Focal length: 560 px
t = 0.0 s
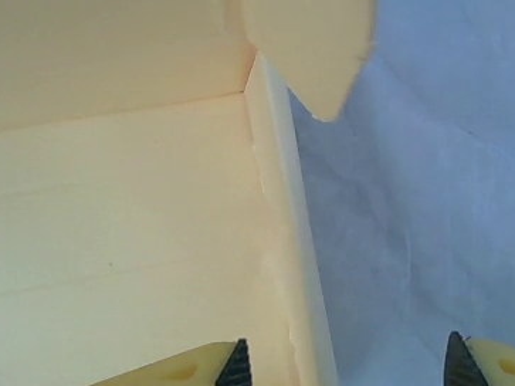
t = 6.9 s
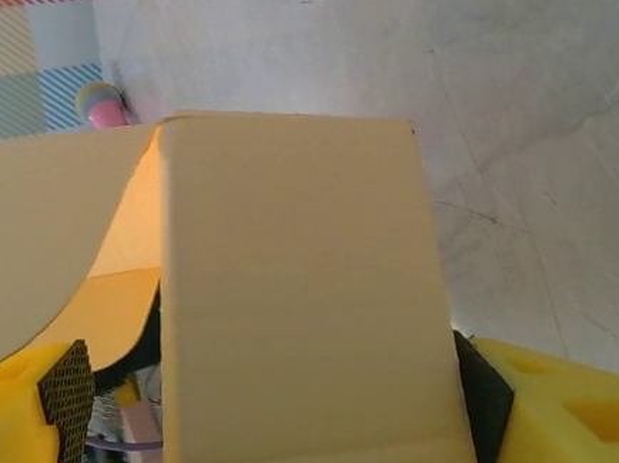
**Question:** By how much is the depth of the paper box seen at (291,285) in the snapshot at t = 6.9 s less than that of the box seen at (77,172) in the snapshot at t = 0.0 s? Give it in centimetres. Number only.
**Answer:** 9.3

